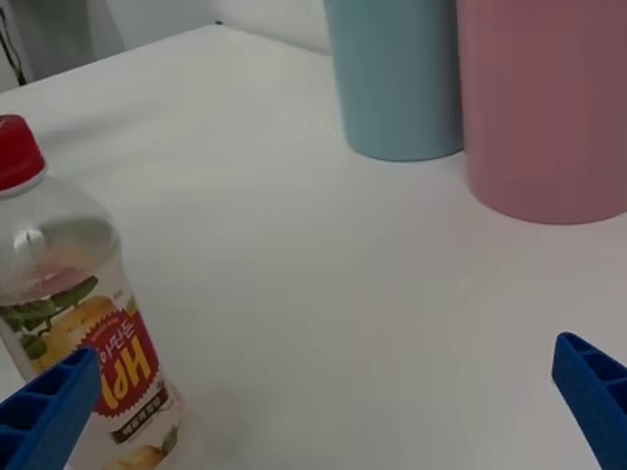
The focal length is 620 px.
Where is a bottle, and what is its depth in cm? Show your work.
Location: (67, 305)
Opposite edges: (0, 335), (122, 260)
Size in the image = √((122 - 0)² + (335 - 260)²) = 143 px
Real size ≈ 6.2 cm
Depth = focal length · real size / size in the image = 620 · 6.2 / 143 = 26.9 cm
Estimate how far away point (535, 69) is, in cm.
43.4
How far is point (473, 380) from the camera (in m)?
0.37
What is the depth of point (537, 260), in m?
0.46
